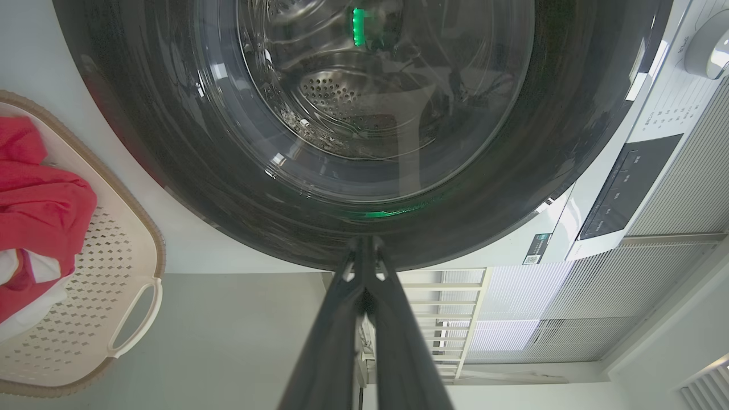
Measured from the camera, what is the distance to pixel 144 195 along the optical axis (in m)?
0.367

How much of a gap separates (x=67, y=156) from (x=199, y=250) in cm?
20.4

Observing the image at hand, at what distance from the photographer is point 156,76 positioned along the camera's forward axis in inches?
9.44

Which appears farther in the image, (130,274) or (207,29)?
(130,274)

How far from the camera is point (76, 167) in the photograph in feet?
1.035

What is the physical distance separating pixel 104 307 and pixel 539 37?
1.930 feet

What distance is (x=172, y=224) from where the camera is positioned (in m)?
0.401

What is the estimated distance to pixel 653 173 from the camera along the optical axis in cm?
31.9

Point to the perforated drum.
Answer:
(330,94)

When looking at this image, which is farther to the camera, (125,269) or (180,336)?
(180,336)

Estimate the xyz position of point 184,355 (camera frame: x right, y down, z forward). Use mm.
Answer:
(-406, 355, 615)

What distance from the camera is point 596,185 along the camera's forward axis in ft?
1.076

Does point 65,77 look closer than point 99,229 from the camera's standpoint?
Yes

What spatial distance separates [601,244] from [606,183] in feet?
0.393

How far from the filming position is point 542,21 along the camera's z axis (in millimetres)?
223

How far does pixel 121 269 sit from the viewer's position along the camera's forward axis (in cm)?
38.9

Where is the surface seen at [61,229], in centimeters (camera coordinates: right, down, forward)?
(-31.7, 3.2, 27.6)

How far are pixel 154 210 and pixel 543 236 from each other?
54.4 cm
